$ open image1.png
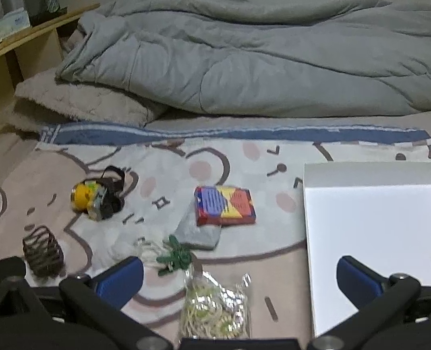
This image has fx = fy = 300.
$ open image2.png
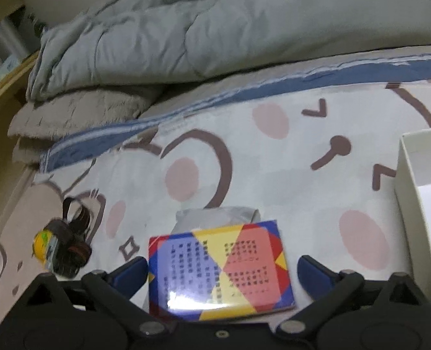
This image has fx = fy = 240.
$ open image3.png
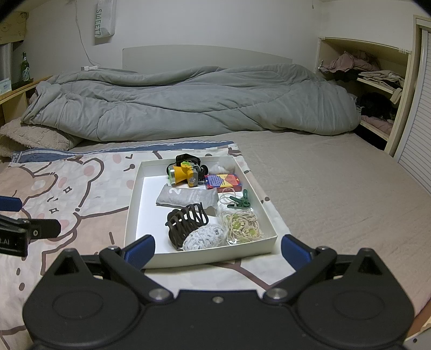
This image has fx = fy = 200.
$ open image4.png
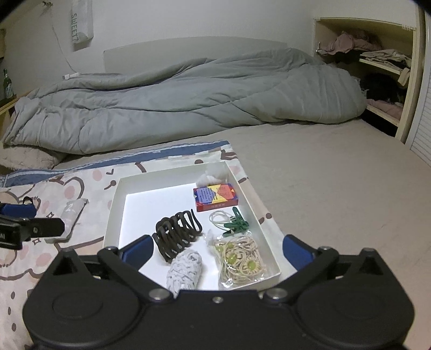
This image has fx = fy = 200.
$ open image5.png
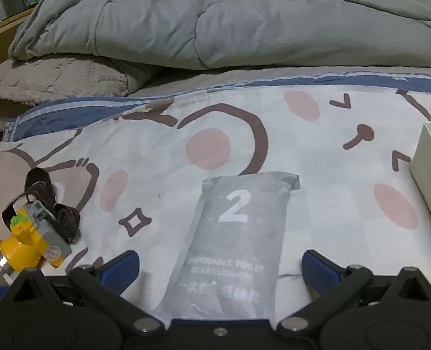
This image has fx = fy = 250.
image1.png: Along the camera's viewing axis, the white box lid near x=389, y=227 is forty centimetres out.
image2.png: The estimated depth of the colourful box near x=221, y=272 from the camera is fourteen centimetres.
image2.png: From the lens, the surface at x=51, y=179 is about forty-two centimetres away.
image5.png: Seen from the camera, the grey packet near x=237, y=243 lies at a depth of fifteen centimetres.
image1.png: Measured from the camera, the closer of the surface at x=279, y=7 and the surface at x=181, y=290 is the surface at x=181, y=290.
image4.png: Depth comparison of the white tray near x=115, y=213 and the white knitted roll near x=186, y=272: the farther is the white tray.
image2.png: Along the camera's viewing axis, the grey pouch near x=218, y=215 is nineteen centimetres out.
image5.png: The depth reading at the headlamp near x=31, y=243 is eighteen centimetres.
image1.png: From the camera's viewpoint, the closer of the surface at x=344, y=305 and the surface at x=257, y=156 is the surface at x=344, y=305.
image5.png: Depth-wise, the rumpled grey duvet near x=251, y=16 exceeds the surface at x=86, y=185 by twelve centimetres.
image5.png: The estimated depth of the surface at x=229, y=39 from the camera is thirty-nine centimetres.
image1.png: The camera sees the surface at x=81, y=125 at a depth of seventy-one centimetres.
